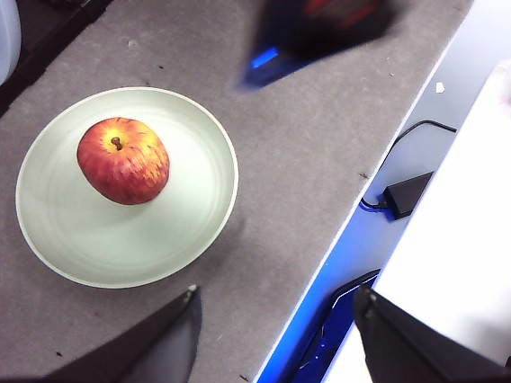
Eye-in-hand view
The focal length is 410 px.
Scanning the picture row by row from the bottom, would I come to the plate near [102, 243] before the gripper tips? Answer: no
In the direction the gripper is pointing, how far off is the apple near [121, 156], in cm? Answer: 21.4 cm
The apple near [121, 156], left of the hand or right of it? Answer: left
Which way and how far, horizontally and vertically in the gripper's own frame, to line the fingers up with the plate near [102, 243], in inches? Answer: left: 6.4 in; down: 3.3 in
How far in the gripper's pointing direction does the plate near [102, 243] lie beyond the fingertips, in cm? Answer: 23.0 cm
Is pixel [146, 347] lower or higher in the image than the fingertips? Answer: lower
